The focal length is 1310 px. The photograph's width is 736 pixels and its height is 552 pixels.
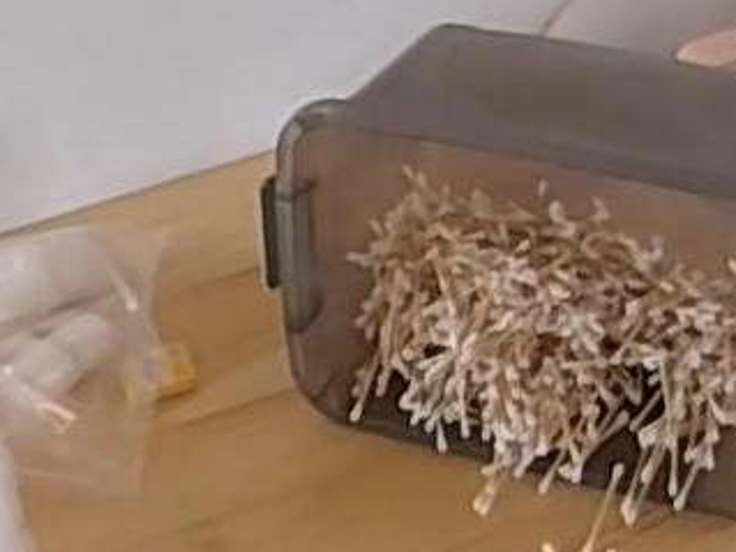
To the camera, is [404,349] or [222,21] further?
[222,21]

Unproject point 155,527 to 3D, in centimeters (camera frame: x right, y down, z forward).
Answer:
(-13.6, 16.4, 89.9)

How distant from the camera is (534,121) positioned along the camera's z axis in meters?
0.79

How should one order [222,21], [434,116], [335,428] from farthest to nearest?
[222,21]
[335,428]
[434,116]

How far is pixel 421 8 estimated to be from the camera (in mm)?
1172

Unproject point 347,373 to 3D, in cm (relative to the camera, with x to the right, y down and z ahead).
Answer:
(-1.3, 6.9, 95.9)

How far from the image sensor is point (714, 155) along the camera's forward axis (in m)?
0.76

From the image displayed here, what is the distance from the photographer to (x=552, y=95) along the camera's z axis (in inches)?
31.92

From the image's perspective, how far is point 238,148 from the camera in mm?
1124

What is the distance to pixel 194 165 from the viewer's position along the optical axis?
1118mm

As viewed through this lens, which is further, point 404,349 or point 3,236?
point 3,236

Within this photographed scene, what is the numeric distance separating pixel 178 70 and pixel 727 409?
1.722ft

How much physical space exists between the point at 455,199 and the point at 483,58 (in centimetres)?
15.2

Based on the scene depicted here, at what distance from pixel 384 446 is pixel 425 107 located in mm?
245

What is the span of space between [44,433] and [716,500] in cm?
45.6

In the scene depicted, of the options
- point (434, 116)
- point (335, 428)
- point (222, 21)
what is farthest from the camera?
point (222, 21)

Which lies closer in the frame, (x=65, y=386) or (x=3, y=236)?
(x=65, y=386)

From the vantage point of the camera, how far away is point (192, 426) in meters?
0.95

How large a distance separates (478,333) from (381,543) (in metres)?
0.16

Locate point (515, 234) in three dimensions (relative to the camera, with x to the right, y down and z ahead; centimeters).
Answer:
(10.9, -3.1, 96.4)

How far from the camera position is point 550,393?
911 mm

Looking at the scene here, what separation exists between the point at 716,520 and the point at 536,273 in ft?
0.71

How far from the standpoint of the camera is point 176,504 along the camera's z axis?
911mm
